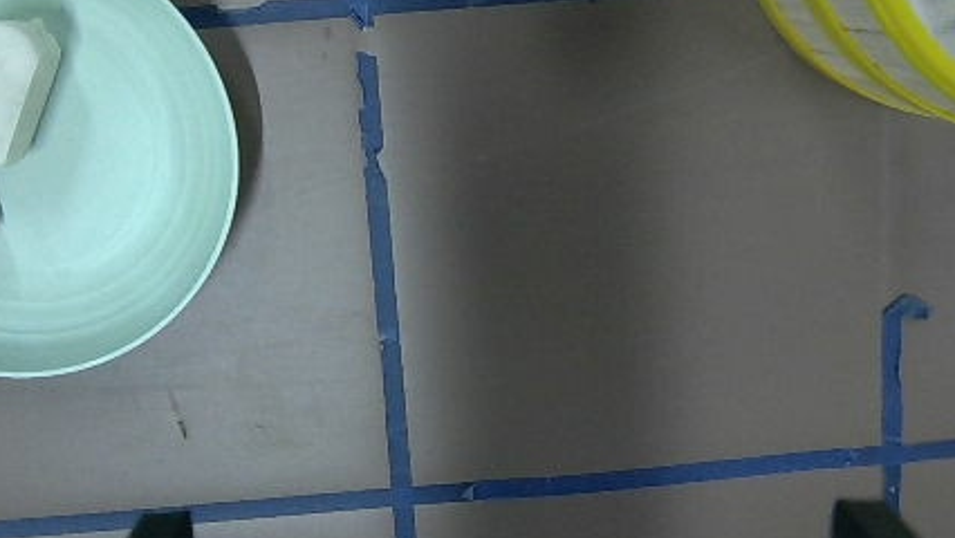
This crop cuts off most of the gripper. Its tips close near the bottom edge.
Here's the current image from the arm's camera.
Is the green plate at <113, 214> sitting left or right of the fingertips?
Looks like left.
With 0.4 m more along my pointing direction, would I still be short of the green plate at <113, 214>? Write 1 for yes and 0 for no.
0
